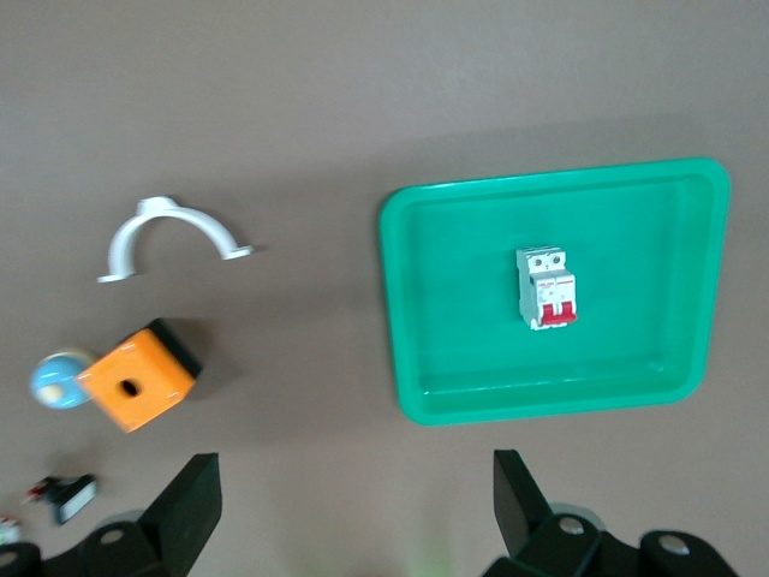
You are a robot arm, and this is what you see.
If the arm's fingers were set just wide enough for the breaker, would they be too wide for the green tray located at (409, 361)?
=> No.
Comparing the breaker with the green tray located at (409, 361), is it an error to call the breaker the larger one?
=> Yes.
To push the breaker off the nearer of the photo's left and right edges, which side of it do I poke, left or right?
=> Left.
Of two statements, 'the breaker is left of the centre' and 'the breaker is right of the centre', which is true, the first or the second?
=> The second.
